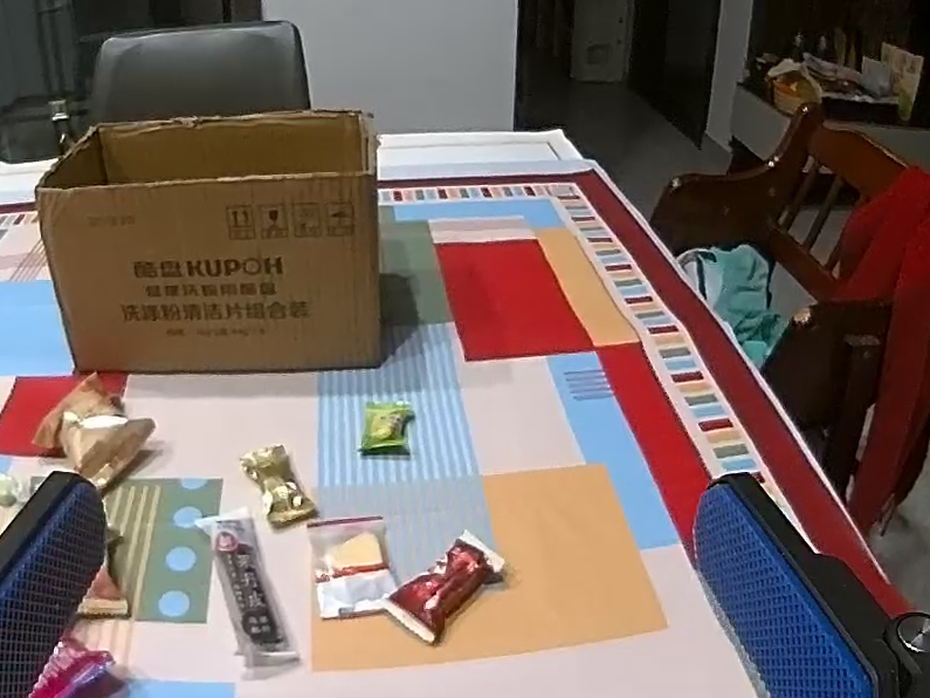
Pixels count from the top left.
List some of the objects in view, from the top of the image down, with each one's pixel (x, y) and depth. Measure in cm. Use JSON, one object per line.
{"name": "cardboard box", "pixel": [241, 243], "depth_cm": 46.0}
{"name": "wooden armchair", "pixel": [825, 367], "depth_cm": 66.1}
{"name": "green snack packet", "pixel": [385, 423], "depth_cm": 45.2}
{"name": "brown snack packet", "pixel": [101, 449], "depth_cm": 40.9}
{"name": "gold wrapped candy", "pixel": [284, 503], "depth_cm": 40.1}
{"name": "brown snack packet", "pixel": [104, 597], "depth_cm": 33.1}
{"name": "red snack packet", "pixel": [425, 604], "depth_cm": 33.3}

